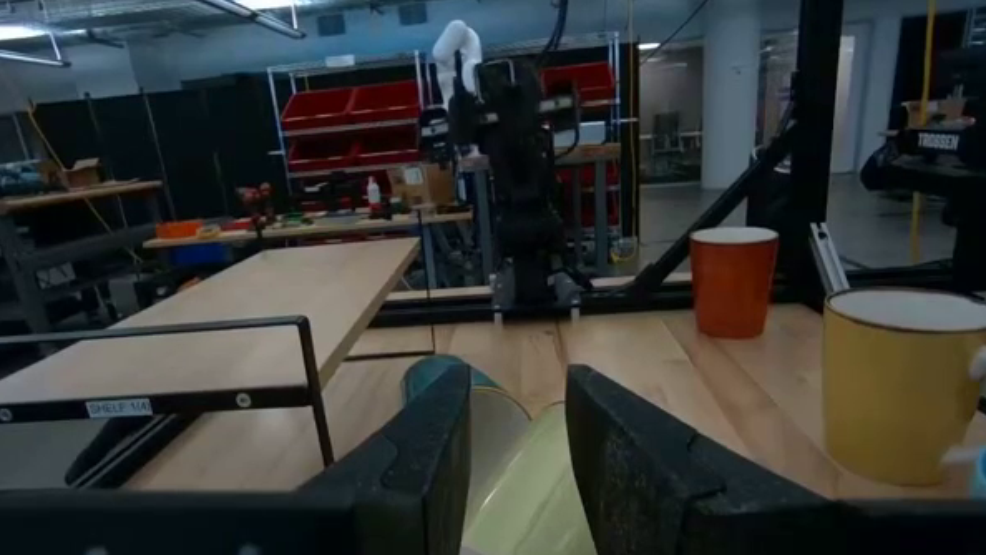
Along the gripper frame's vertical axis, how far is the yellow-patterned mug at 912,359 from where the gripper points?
Down 9.4 cm.

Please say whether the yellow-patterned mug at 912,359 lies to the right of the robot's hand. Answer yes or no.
Yes.

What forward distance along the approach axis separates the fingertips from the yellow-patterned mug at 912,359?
Approximately 20.7 cm.

